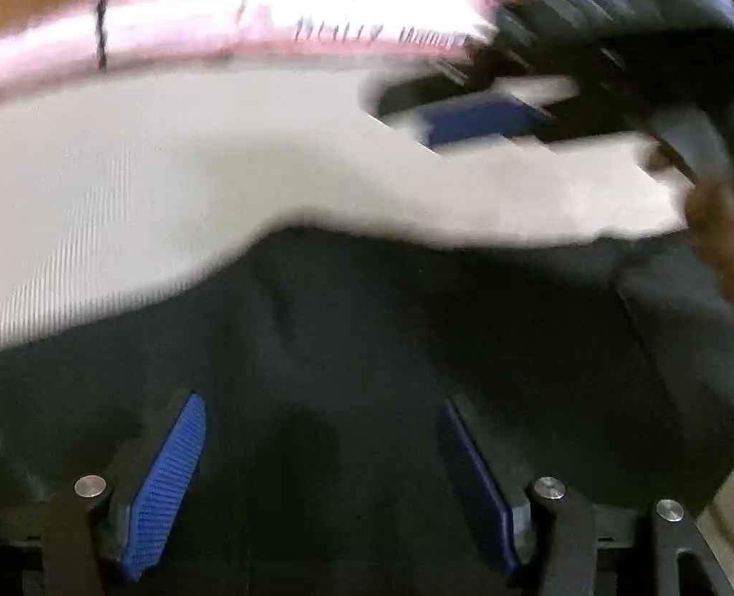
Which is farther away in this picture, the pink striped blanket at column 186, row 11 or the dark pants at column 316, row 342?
The pink striped blanket
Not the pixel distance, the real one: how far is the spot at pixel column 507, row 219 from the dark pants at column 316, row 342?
18.3 cm
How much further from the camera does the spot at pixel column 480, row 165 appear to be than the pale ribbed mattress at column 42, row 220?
12.0 cm
